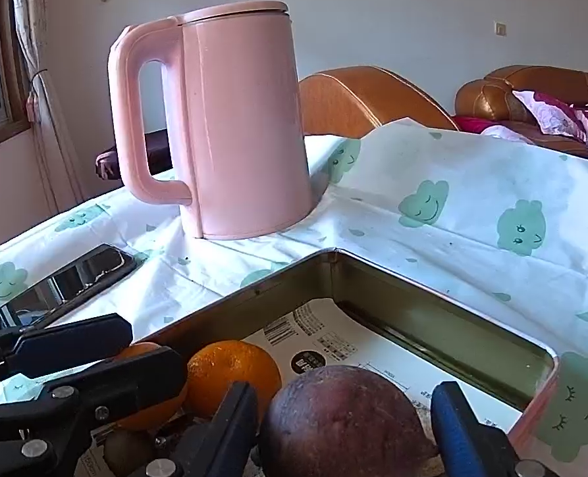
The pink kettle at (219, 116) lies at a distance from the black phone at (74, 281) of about 192 millimetres.
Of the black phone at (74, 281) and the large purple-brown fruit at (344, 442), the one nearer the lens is the large purple-brown fruit.
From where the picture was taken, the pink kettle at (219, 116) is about 335 millimetres away.
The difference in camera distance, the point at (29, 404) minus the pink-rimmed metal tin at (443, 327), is -104 millimetres.
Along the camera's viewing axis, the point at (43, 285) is 327 millimetres out.
